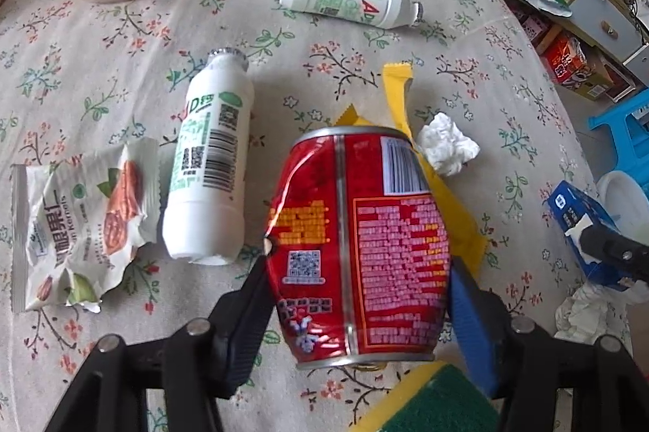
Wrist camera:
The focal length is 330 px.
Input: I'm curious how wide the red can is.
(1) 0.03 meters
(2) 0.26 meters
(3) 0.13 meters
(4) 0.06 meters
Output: (4) 0.06 meters
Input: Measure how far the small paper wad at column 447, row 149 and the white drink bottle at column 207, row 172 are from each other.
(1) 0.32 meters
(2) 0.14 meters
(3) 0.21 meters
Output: (2) 0.14 meters
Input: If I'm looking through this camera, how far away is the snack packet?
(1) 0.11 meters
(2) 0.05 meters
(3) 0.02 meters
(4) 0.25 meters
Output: (1) 0.11 meters
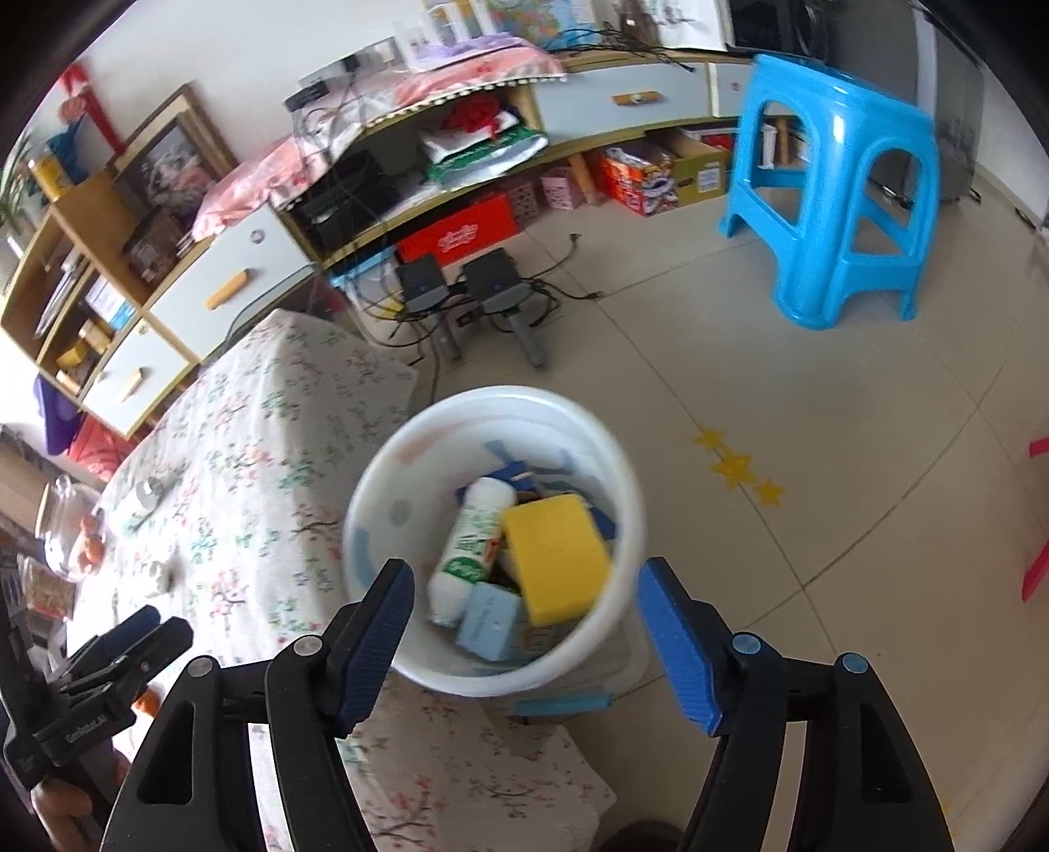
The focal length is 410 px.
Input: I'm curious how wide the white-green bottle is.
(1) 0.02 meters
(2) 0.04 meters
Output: (2) 0.04 meters
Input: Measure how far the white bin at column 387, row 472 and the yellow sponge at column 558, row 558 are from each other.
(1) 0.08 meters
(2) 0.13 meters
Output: (2) 0.13 meters
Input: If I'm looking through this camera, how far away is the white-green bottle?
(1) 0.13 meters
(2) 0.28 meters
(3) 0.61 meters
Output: (2) 0.28 meters
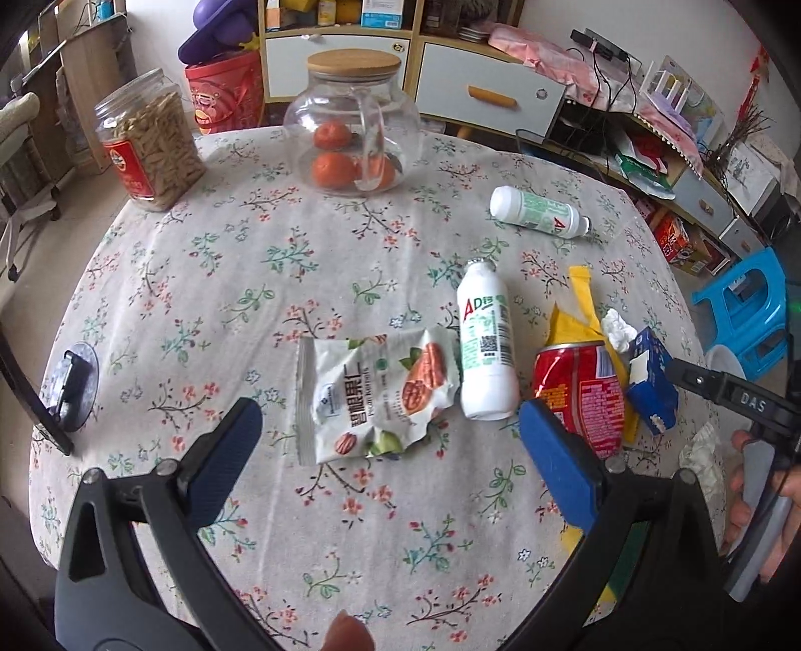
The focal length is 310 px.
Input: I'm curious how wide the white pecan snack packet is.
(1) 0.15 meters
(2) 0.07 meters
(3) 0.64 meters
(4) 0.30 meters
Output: (2) 0.07 meters
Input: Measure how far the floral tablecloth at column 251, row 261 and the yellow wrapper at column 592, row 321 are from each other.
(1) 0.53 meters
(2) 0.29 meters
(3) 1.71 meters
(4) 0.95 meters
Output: (2) 0.29 meters
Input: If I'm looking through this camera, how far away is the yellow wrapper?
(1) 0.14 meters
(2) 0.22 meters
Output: (2) 0.22 meters
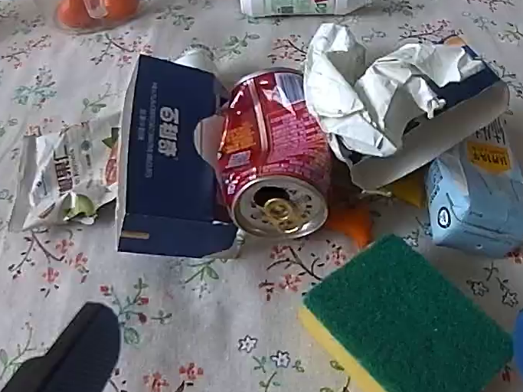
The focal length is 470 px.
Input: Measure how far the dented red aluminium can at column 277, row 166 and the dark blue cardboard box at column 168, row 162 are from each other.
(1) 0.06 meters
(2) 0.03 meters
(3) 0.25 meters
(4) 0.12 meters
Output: (1) 0.06 meters
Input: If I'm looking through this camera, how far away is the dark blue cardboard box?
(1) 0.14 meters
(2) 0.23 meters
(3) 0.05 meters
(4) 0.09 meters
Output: (2) 0.23 meters
